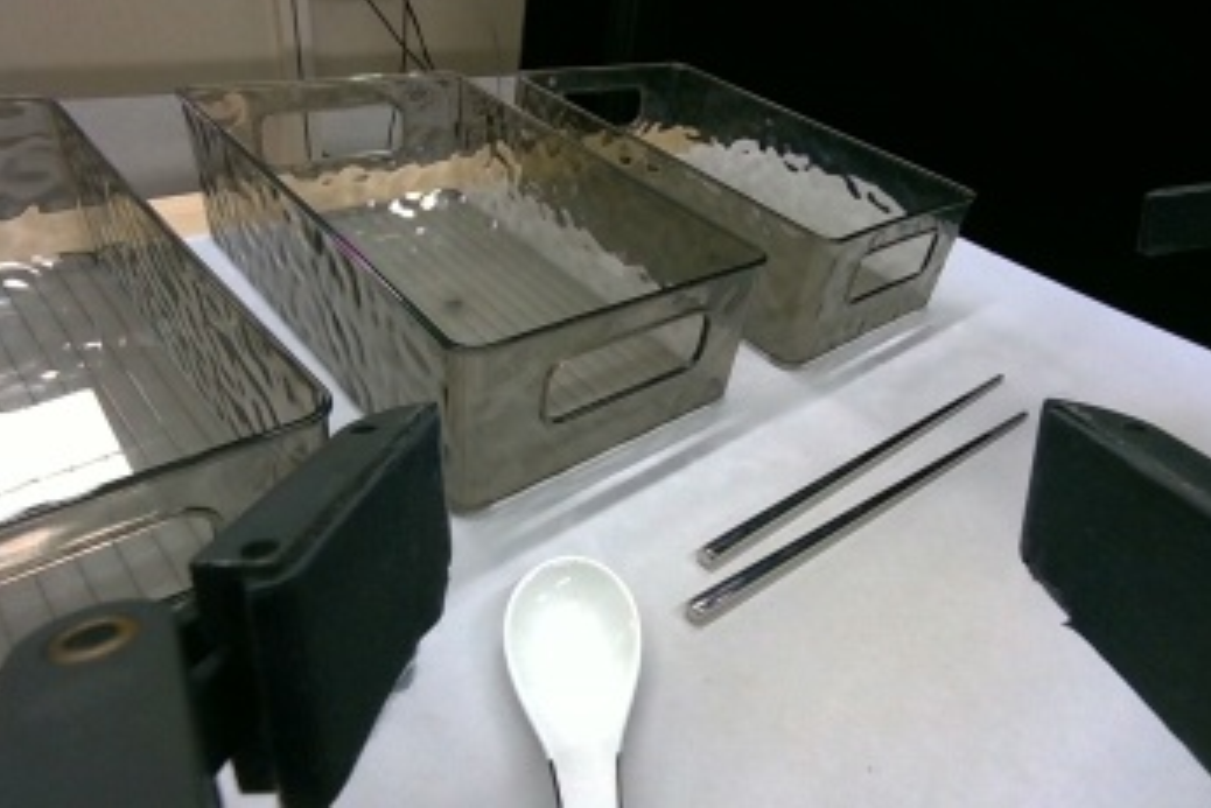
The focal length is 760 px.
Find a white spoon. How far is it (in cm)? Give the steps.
Location: (572, 631)
Opposite edges: (516, 682), (635, 682)
Size in pixels = 635 − 516 = 119 px
True size ≈ 3.5 cm
Distance from the camera = focal length × true size / size in pixels = 760 × 3.5 / 119 = 22.4 cm
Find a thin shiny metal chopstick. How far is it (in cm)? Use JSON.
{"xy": [747, 582], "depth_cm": 27.9}
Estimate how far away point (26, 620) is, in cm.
17.5
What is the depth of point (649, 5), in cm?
111.1
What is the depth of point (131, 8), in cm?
118.7
